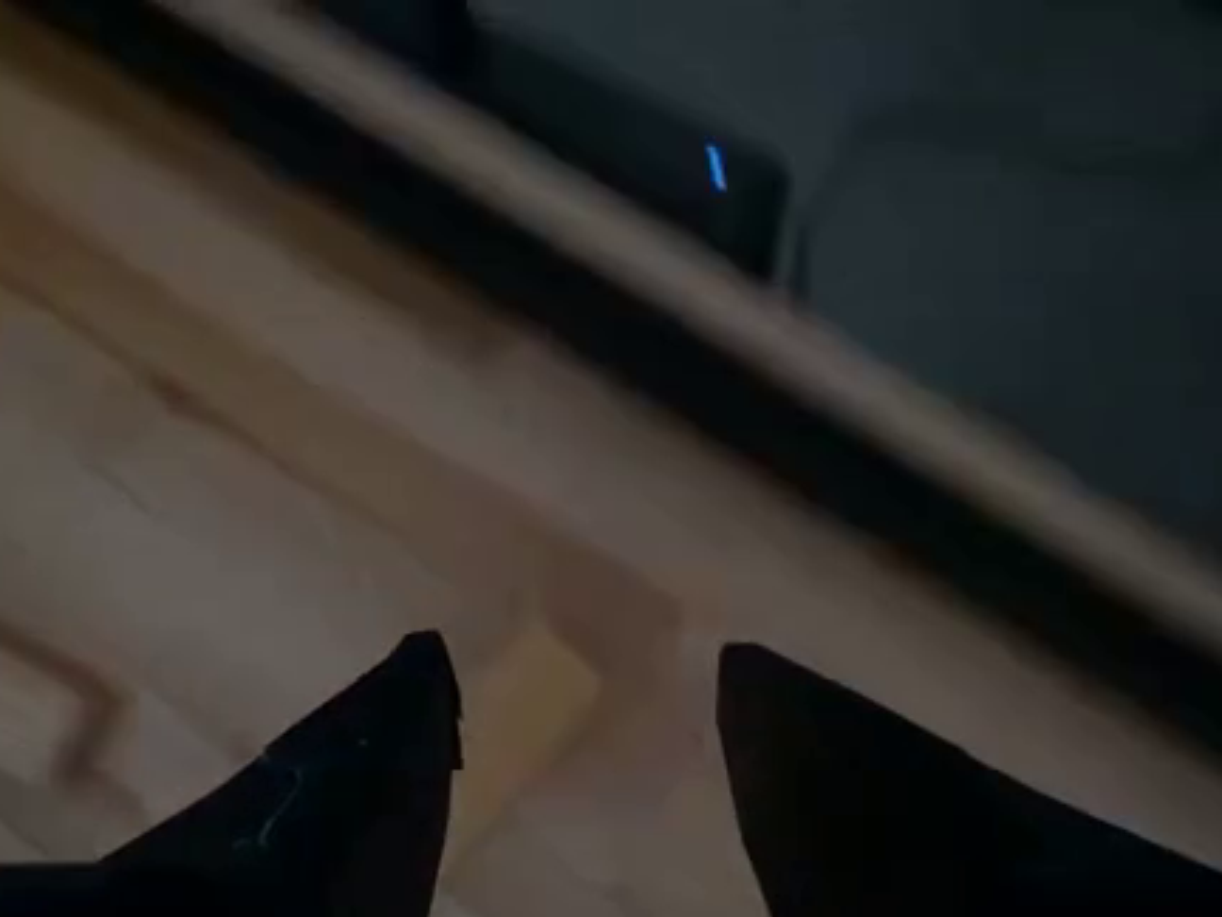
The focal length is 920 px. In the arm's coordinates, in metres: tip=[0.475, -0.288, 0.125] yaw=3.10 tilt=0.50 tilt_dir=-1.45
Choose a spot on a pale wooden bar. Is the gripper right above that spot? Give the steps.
Pale wooden bar: pixel (536, 720)
Spot straight below the gripper: (592, 653)
Offset right in the picture ≈ -0.014 m
Offset up in the picture ≈ -0.017 m
Picture right, in the arm's axes = (cos(yaw), sin(yaw)) = (cos(3.10), sin(3.10)) = (-0.999, 0.042)
Picture up, in the arm's axes = (-sin(yaw), cos(yaw)) = (-0.042, -0.999)
Move = offset right × picture right + offset up × picture up = -0.014 × (-0.999, 0.042) + (-0.017) × (-0.042, -0.999) = (0.015, 0.016) m
Goal = tip + move = (0.475, -0.288) + (0.015, 0.016) = (0.490, -0.272) m
Distance to move = √(0.015² + 0.016²) = 0.022 m
Lined up (within 0.02 m)? 0.022 ≥ 0.02, so no
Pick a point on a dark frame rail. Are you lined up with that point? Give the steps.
Dark frame rail: pixel (784, 428)
Spot straight below the gripper: (592, 653)
Offset right in the picture ≈ 0.050 m
Offset up in the picture ≈ 0.058 m
Picture right, in the arm's axes = (cos(yaw), sin(yaw)) = (cos(3.10), sin(3.10)) = (-0.999, 0.042)
Picture up, in the arm's axes = (-sin(yaw), cos(yaw)) = (-0.042, -0.999)
Move = offset right × picture right + offset up × picture up = 0.050 × (-0.999, 0.042) + 0.058 × (-0.042, -0.999) = (-0.052, -0.056) m
Goal = tip + move = (0.475, -0.288) + (-0.052, -0.056) = (0.423, -0.344) m
Distance to move = √((-0.052)² + (-0.056)²) = 0.076 m
Lined up (within 0.02 m)? 0.076 ≥ 0.02, so no
